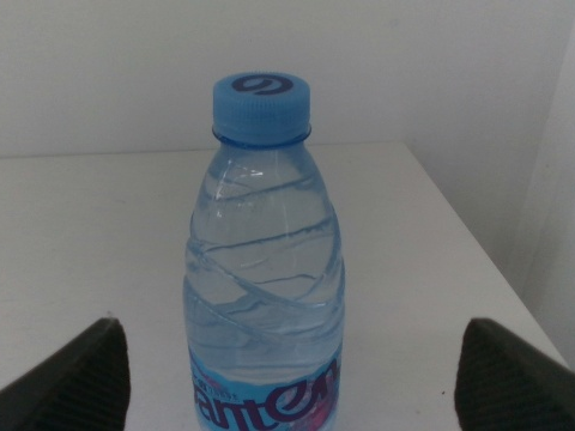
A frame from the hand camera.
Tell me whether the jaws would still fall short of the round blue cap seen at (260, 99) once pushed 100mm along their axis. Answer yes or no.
no
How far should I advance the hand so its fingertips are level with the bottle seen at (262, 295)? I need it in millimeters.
70
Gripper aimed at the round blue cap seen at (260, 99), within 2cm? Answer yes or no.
no
